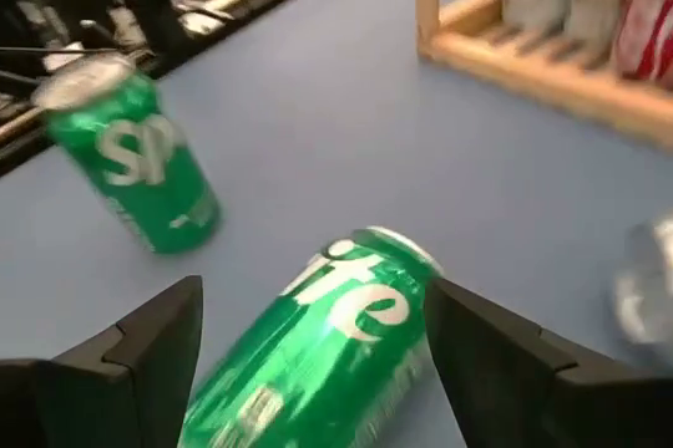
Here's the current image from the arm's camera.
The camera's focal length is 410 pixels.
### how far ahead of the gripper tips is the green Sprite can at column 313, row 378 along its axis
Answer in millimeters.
15 mm

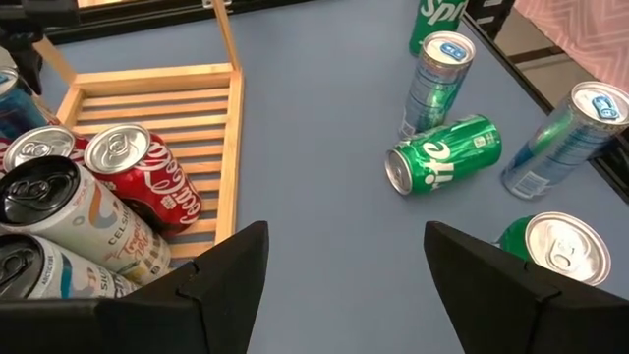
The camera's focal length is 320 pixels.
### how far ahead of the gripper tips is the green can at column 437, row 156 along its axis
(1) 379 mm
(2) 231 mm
2

